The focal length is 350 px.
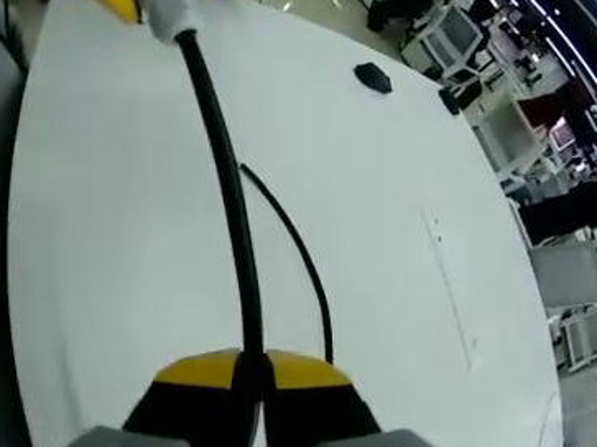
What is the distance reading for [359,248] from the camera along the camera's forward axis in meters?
0.426

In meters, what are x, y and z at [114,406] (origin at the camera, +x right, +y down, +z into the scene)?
(-0.128, 0.137, 0.201)

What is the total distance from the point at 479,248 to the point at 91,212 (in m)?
0.690

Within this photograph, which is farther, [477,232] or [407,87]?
[407,87]

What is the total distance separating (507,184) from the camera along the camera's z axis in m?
2.056

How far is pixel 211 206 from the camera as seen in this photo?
1.066 feet

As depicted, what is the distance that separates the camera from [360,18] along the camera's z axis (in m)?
3.145

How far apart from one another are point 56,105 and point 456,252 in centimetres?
63.6

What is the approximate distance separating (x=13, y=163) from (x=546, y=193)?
299.2 centimetres

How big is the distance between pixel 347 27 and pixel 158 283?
3.181 m

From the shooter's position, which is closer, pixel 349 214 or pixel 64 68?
pixel 64 68

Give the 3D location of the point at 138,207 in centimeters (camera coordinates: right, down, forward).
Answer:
(-13.8, -1.2, 27.9)

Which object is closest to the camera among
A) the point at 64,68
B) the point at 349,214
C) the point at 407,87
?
the point at 64,68

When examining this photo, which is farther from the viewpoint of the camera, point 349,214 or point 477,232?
point 477,232

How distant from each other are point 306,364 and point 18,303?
218 mm

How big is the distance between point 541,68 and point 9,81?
684.6cm

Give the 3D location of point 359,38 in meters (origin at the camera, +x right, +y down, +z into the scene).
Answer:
(0.595, -1.660, 2.805)

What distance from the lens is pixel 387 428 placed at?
1.108ft

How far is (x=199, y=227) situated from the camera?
30.8 centimetres

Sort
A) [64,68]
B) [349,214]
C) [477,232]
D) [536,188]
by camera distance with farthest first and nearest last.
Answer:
[536,188]
[477,232]
[349,214]
[64,68]

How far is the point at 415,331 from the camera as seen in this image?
430 mm

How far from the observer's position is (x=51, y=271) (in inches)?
8.33

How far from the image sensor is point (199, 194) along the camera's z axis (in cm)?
32.2
